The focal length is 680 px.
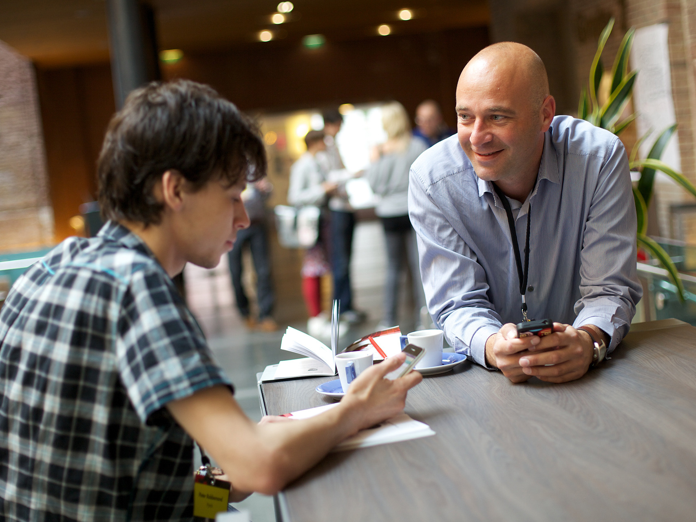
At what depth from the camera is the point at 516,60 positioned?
1.78 meters

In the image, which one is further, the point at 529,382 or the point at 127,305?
the point at 529,382

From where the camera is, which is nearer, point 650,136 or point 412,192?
point 412,192

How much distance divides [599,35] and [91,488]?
769 centimetres

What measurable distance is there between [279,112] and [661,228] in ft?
28.2

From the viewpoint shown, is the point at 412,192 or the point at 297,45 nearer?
the point at 412,192

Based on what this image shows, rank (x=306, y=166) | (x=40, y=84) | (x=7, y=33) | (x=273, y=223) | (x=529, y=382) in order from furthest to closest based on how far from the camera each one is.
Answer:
(x=273, y=223), (x=40, y=84), (x=7, y=33), (x=306, y=166), (x=529, y=382)

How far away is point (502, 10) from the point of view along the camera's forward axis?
944 cm

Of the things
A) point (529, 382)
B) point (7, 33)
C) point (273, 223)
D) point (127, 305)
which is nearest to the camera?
point (127, 305)

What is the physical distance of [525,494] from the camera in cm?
95

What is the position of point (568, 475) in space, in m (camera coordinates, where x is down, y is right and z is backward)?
(0.32, 0.32, -1.00)

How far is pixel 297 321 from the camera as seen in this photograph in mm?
6289

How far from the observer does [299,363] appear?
1.84m

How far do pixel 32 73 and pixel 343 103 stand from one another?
226 inches

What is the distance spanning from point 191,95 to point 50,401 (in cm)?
54

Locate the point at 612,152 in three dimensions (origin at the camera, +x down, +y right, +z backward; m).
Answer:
(-0.29, 0.71, -1.82)

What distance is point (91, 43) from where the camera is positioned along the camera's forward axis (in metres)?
10.4

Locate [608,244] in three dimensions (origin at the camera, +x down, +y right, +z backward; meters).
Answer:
(-0.04, 0.69, -1.79)

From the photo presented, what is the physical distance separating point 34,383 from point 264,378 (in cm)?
73

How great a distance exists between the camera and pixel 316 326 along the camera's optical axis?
18.4ft

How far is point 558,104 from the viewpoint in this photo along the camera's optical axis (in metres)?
9.40

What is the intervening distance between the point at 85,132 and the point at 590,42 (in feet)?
30.3

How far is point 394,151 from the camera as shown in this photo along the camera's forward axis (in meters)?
5.44
